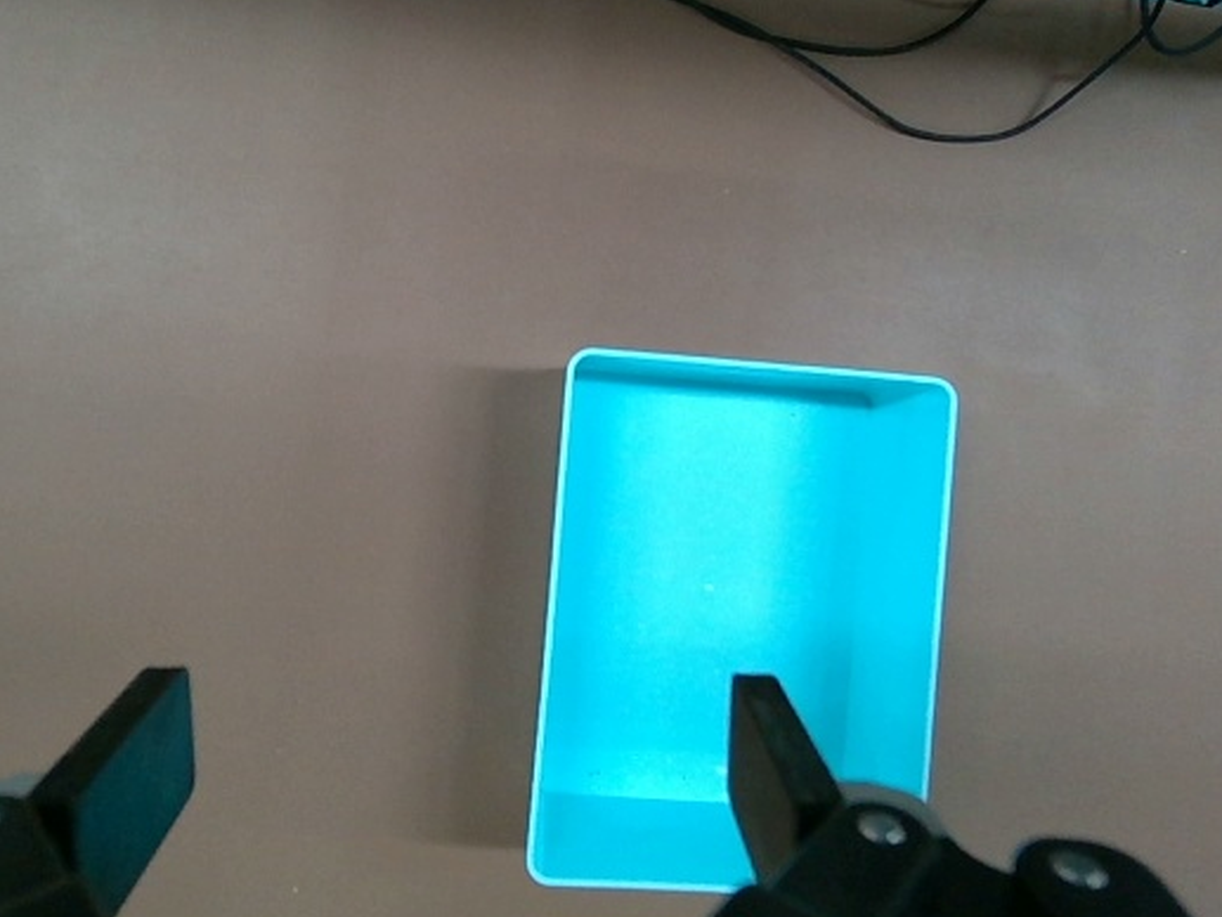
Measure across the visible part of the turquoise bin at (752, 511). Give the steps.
Actual size ≈ 25.1 cm
Edge pixels: (549, 614), (938, 646)
Size in the image = √((938 - 549)² + (646 - 614)²) = 390 px
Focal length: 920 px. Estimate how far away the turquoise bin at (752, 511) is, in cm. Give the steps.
Distance = focal length · actual size / size in the image = 920 · 25.1 / 390 = 59.2 cm
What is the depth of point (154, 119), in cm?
63.8
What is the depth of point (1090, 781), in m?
0.662
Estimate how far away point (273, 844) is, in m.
0.631
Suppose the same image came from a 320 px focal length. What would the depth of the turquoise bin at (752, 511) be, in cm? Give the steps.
Distance = focal length · actual size / size in the image = 320 · 25.1 / 390 = 20.6 cm
